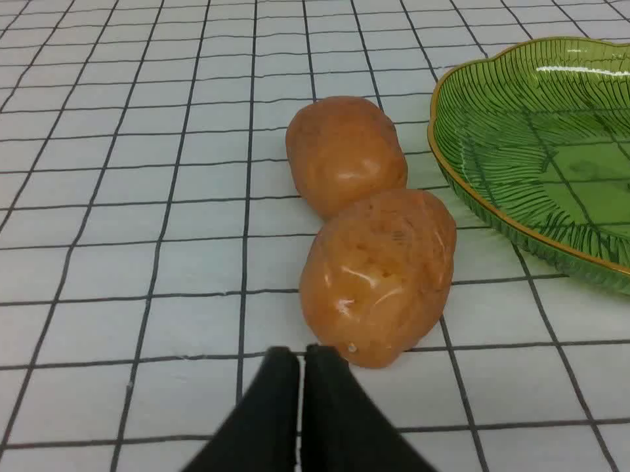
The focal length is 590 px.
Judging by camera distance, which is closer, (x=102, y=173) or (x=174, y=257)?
(x=174, y=257)

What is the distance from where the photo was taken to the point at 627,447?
0.776 ft

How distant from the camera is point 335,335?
23.4 cm

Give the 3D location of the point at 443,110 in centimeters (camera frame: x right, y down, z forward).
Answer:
(7.8, -7.7, 36.9)

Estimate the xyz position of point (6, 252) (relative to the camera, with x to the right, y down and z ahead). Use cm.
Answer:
(-16.9, 0.9, 32.0)

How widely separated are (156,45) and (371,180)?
1.009 feet

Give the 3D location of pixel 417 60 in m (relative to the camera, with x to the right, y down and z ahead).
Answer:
(0.084, -0.144, 0.494)

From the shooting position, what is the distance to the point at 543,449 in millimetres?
236

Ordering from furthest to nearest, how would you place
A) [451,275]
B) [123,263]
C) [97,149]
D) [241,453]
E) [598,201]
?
[97,149], [598,201], [123,263], [451,275], [241,453]

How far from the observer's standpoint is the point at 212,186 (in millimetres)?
365

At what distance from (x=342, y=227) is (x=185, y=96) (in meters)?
0.253

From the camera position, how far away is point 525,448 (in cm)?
23.6

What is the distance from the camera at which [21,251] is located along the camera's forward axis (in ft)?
1.051

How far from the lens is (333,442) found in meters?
0.081

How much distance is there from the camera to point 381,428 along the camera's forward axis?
0.085 m

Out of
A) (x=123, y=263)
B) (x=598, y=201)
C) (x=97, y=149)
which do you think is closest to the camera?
(x=123, y=263)

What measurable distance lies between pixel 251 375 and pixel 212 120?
22.5cm

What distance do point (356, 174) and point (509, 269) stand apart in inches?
3.65

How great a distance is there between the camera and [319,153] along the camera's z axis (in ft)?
1.005

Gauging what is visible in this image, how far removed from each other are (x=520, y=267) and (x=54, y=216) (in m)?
0.262

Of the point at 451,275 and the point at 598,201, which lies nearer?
the point at 451,275

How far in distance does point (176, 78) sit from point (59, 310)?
246 millimetres

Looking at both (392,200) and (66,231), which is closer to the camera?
(392,200)
